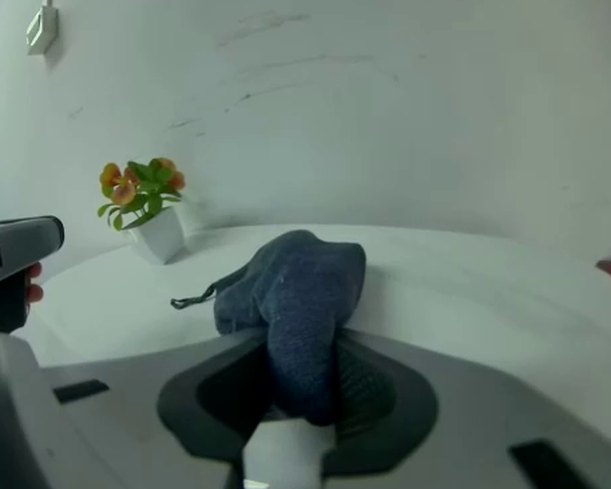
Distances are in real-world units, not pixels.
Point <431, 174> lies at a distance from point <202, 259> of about 13.5 inches.
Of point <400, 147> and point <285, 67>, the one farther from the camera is point <400, 147>.
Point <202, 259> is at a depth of 10.1 inches.
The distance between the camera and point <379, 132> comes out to 9.2 inches.
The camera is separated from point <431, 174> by 10.0 inches.
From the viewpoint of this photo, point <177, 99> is 8.7 inches away.
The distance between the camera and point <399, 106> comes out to 8.3 inches.
